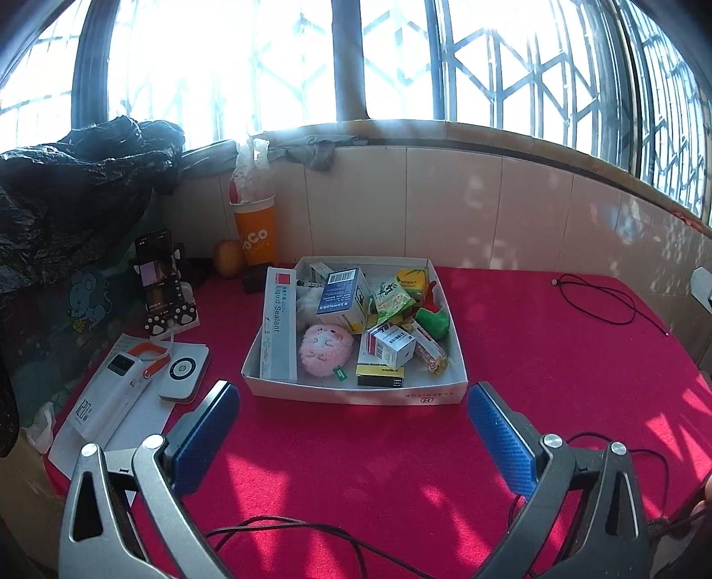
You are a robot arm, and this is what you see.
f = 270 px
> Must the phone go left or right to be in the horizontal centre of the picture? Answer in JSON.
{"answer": "right"}
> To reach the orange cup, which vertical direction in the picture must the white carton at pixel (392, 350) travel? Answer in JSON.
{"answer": "up"}
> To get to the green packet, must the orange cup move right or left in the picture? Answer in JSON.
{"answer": "right"}
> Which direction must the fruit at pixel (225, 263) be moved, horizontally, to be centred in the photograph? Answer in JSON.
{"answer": "right"}
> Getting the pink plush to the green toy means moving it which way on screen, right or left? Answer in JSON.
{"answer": "right"}
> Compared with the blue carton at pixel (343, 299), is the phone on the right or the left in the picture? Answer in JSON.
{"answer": "left"}
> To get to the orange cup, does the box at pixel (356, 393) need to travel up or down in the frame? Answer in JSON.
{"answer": "up"}
